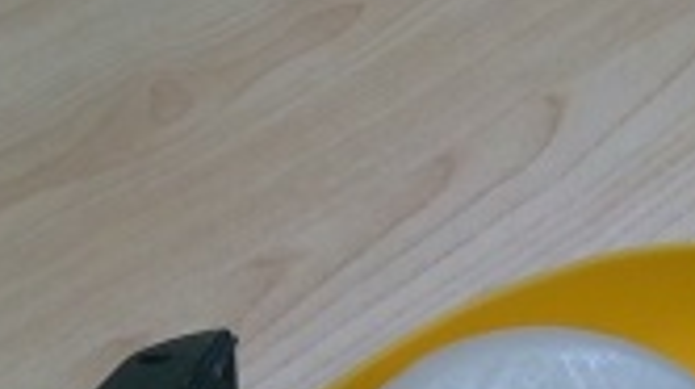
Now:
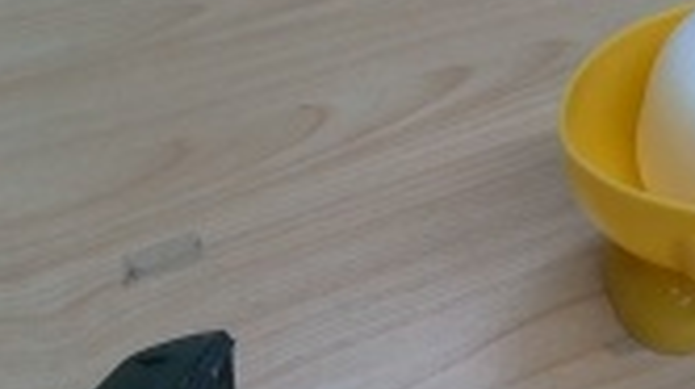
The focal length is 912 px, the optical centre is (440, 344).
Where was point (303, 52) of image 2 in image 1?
out of view
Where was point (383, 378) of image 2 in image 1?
out of view
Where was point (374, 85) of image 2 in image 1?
out of view
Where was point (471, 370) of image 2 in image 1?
out of view
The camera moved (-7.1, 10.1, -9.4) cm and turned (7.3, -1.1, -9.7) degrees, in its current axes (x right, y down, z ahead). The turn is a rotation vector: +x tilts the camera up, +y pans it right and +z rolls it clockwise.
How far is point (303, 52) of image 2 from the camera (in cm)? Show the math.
In image 1: out of view, so can't triangulate
Estimated depth ≈ 29.0 cm
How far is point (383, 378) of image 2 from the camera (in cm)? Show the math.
In image 1: out of view, so can't triangulate
Estimated depth ≈ 22.2 cm
